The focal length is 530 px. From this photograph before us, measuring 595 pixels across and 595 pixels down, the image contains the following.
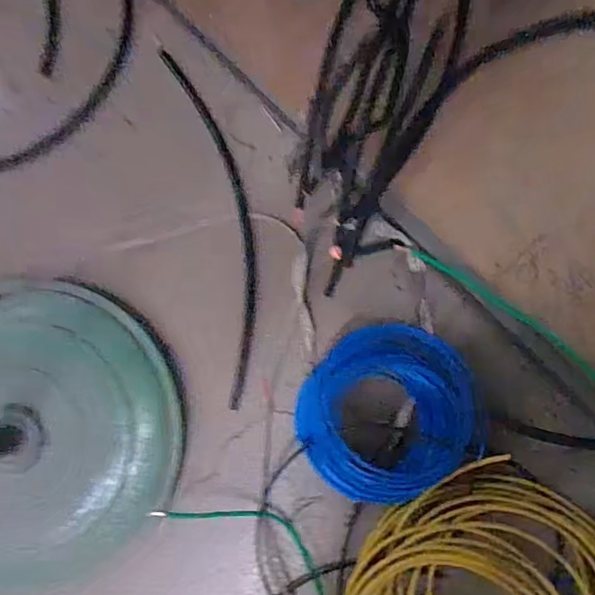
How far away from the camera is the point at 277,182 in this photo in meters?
0.712

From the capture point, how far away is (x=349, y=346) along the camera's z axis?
0.680m

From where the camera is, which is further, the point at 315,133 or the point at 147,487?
the point at 147,487

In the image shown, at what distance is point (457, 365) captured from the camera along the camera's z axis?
65.4cm

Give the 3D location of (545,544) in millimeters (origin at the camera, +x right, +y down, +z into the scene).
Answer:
(297, 296, 640)

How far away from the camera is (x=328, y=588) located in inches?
26.29

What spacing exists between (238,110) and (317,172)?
0.191 m

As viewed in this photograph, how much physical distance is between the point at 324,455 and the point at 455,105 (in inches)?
17.78

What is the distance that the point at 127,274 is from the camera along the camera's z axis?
2.320 feet

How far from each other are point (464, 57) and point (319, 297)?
1.087ft

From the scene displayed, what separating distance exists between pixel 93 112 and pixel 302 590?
0.699 meters

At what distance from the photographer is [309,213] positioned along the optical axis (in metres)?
0.622

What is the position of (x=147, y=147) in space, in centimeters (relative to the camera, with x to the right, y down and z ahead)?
(-20.7, -20.7, 73.9)

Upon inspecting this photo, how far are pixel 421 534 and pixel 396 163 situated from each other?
17.72 inches

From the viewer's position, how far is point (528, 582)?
0.638 m

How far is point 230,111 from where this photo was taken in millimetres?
728

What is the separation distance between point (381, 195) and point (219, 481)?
16.31 inches

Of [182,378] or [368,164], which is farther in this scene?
[182,378]

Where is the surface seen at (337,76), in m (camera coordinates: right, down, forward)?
(0.046, -0.251, 0.609)

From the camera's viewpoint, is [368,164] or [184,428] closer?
[368,164]

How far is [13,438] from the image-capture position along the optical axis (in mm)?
671
